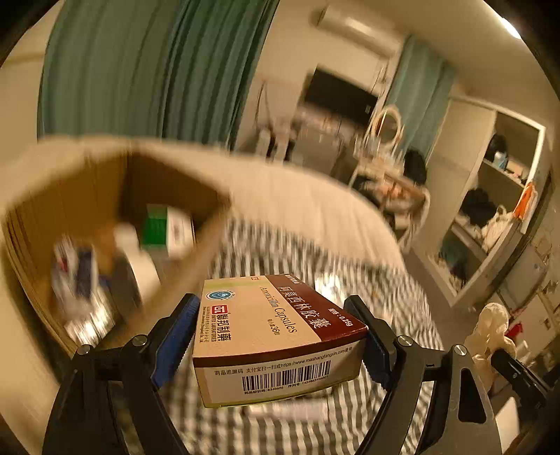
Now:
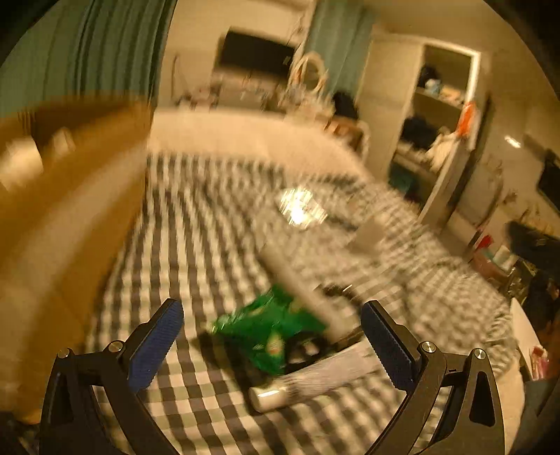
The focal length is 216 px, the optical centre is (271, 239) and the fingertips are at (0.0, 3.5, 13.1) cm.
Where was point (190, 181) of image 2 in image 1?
[252, 249]
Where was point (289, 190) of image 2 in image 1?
[324, 274]
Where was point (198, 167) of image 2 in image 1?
[261, 238]
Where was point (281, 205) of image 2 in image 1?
[315, 284]
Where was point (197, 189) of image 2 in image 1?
[256, 258]
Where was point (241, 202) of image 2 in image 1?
[287, 276]
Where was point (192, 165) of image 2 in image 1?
[257, 235]
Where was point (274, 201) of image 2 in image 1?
[313, 280]
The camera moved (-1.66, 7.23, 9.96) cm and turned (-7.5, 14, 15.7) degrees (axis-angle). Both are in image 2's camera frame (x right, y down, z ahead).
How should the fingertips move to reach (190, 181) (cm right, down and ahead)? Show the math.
In image 1: (252, 249)
Lens distortion: too large to triangulate
Depth by eye ≈ 29.0 cm
Right of the camera ≈ -11.8 cm
Down from the camera ≈ -8.4 cm
From the fingertips = (right, down, depth) − fingertips = (-11.8, -8.4, 29.0) − (0.0, 3.5, 13.1) = (-11.8, -11.9, 15.9) cm
If I closed now, would that point be between the fingertips? no
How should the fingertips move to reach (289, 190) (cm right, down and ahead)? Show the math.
In image 1: (324, 274)
Lens distortion: small
Without the rotation = (324, 274) rotated by (7.5, -14, -15.7) degrees = (274, 237)
Disparity in y = 237 − 190 = 47 px
Pixels from centre = 237 − 239 = -2 px
Depth = (focal length × move down − pixels from centre × move ahead) / disparity = (216 × 7.23 − (-2) × 9.96) / 47 = (1561.68 − (-19.92)) / 47 = 1581.6 / 47 = 33.7 cm
Right of the camera ≈ 2.9 cm
Down from the camera ≈ -7.8 cm
From the fingertips = (right, down, depth) − fingertips = (2.9, -7.8, 33.7) − (0.0, 3.5, 13.1) = (2.9, -11.3, 20.6) cm
If I closed now, would that point be between the fingertips? no
